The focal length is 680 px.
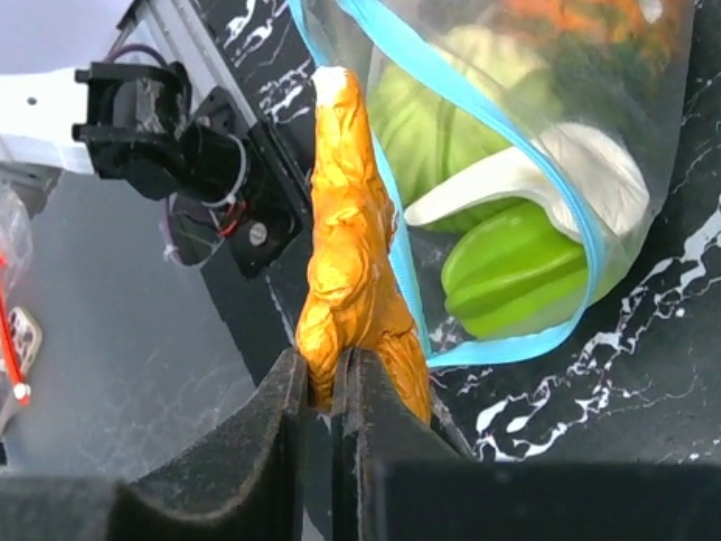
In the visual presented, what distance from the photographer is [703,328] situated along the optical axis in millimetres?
342

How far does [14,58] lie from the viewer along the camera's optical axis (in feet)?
2.52

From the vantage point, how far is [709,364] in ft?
1.11

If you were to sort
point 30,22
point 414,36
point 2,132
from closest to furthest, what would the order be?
point 414,36
point 2,132
point 30,22

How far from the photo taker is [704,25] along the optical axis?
0.37 m

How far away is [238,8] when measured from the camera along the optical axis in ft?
2.17

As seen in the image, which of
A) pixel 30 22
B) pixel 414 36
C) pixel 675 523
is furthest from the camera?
pixel 30 22

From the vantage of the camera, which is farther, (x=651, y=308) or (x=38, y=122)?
(x=38, y=122)

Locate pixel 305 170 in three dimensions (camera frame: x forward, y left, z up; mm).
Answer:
(550, 45, 81)

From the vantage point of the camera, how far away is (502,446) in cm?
39.6

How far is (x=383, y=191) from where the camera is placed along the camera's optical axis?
0.574ft

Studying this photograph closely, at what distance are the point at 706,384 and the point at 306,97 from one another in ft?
1.24

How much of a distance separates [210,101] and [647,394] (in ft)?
1.54

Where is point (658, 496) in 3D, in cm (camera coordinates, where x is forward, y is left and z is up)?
(3.3, -1.5, -1.1)

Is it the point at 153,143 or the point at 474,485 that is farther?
the point at 153,143

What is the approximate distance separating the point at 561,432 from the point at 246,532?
35.1 cm

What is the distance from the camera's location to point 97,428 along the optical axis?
66.6 centimetres

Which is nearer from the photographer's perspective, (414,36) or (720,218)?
(414,36)

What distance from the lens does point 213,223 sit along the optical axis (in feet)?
2.01

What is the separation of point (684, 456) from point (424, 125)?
21.3cm

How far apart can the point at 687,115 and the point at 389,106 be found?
7.48 inches

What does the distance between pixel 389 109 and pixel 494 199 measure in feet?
0.19

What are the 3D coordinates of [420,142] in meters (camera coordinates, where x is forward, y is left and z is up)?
(0.283, -0.025, 0.053)
